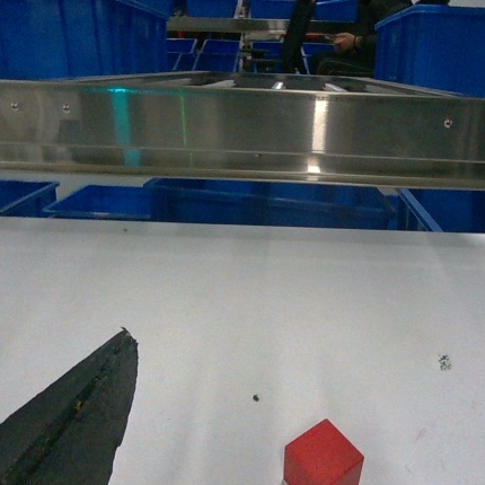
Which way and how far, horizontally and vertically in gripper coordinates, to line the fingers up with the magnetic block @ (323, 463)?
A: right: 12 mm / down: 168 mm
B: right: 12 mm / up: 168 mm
A: right: 12 mm / down: 168 mm
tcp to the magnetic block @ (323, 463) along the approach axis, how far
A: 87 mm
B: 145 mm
A: 87 mm
